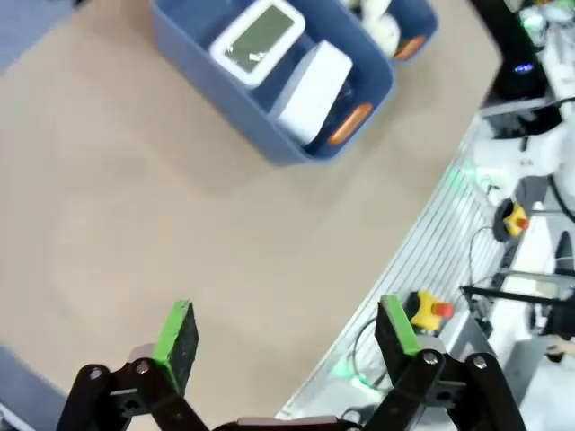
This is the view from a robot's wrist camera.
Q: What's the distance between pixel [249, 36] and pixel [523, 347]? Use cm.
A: approximately 135.7cm
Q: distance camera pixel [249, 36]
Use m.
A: approximately 0.338m
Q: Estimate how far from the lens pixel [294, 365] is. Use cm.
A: approximately 44.6cm
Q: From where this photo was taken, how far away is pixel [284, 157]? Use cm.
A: approximately 37.0cm
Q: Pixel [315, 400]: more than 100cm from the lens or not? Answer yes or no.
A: no
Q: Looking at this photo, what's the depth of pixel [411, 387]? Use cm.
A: approximately 8.2cm
